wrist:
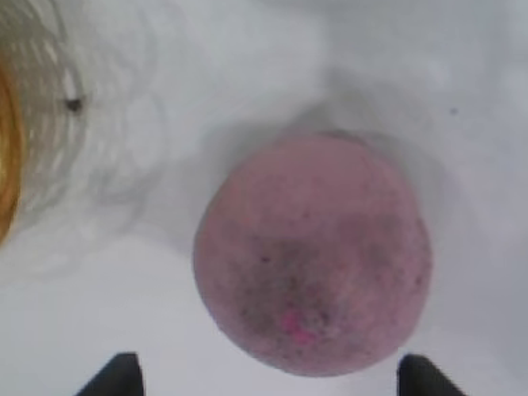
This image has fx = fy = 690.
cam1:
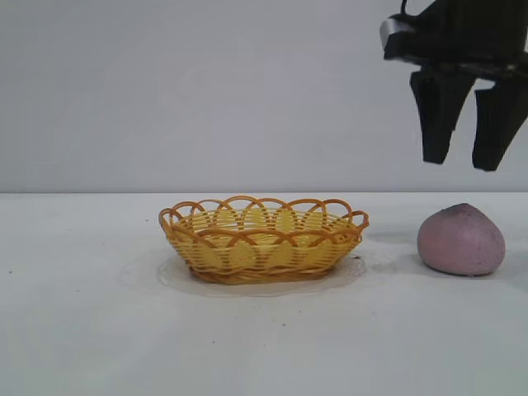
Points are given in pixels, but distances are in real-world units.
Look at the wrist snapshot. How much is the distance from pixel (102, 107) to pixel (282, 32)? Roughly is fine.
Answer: 59 millimeters
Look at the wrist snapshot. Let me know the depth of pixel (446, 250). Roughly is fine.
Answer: 204 millimeters
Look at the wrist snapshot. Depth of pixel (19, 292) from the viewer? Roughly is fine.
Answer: 237 millimeters
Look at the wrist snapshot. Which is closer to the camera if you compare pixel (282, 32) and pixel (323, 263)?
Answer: pixel (323, 263)
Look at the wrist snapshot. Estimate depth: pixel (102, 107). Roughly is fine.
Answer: 210 millimeters
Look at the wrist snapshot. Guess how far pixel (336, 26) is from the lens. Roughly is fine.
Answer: 190 millimeters
